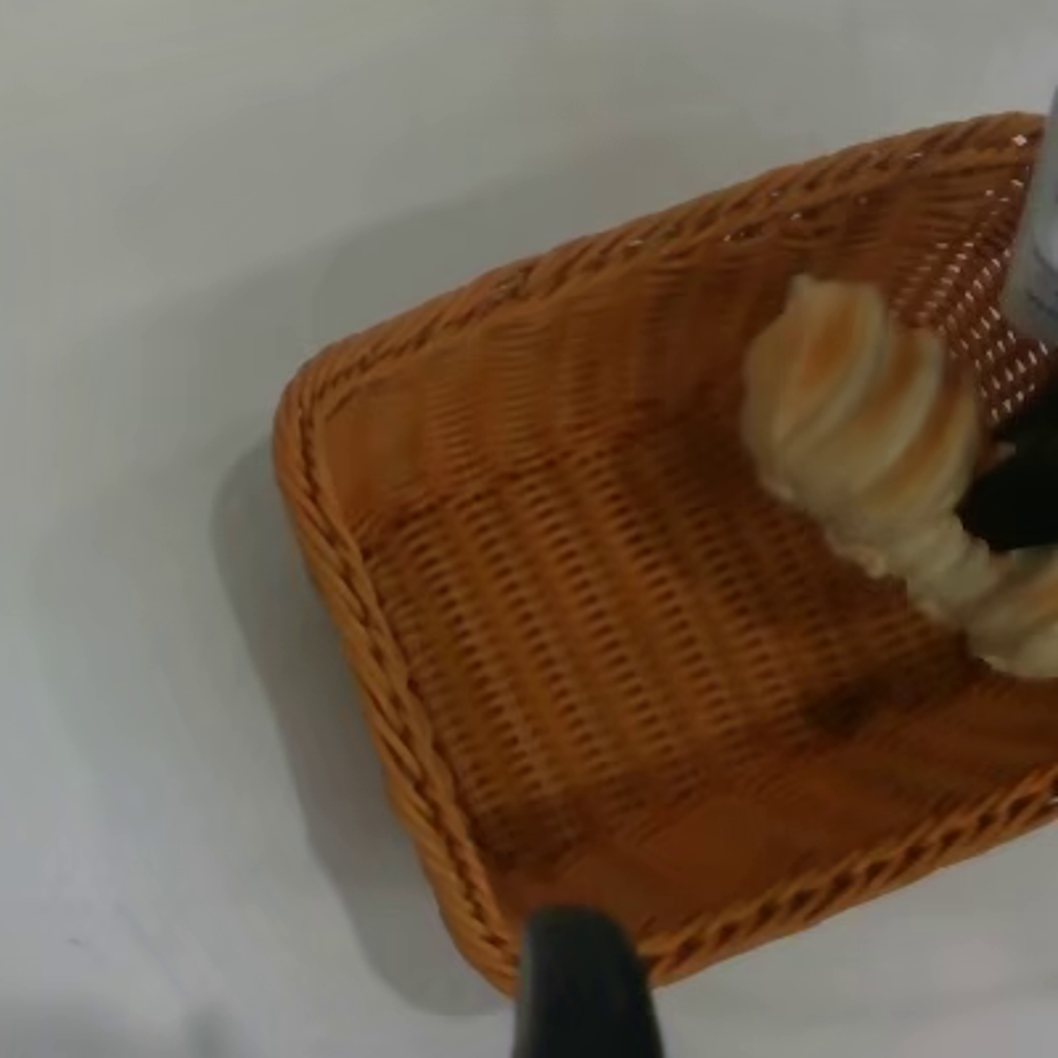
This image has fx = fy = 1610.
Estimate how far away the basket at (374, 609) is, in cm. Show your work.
True size ≈ 21.4 cm
Edges: (627, 223), (874, 896)
Apparent size = sqrt((874 - 627)^2 + (896 - 223)^2) = 717 px
Distance = focal length * true size / apparent size = 1610 * 21.4 / 717 = 48.1 cm
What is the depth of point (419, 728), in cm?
44.6
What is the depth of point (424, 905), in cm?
52.9
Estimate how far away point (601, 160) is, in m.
0.60
